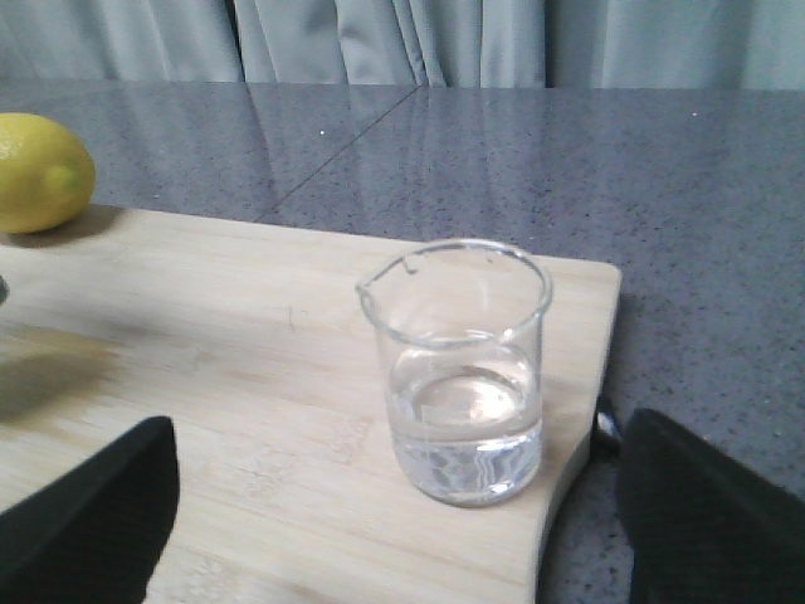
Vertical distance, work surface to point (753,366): 0 in
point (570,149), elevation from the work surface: 0 in
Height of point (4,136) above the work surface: 3 in
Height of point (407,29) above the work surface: 2 in
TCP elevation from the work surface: 3 in
